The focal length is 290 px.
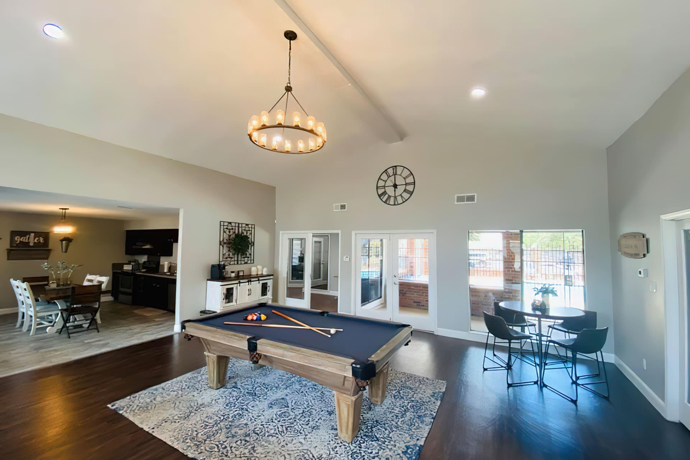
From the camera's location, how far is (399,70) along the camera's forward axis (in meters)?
3.42

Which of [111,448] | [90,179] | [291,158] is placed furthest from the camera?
[291,158]

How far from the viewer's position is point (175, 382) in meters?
3.59

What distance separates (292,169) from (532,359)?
580 cm

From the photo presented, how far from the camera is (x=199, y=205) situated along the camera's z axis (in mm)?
5910

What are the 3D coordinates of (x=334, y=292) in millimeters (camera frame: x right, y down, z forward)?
(-324, 1982, 9328)

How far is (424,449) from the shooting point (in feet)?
8.23

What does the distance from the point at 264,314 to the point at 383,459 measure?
2.09 metres

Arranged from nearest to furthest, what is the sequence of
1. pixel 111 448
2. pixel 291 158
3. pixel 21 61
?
pixel 111 448 < pixel 21 61 < pixel 291 158

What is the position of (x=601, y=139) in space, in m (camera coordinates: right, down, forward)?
(3.64, -1.29, 4.17)

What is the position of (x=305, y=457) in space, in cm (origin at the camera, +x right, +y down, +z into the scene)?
(-32, 185, 239)

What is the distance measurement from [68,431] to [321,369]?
94.2 inches

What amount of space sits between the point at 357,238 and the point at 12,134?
216 inches

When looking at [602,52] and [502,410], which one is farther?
[502,410]

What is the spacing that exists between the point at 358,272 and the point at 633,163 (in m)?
4.71

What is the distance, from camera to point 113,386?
137 inches

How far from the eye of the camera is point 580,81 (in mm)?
3061

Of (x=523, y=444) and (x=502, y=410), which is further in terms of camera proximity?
(x=502, y=410)

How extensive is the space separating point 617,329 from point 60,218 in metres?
12.0

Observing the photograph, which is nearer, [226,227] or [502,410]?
[502,410]

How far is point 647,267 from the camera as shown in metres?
3.37

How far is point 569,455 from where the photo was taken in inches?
96.3

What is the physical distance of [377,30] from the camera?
283cm
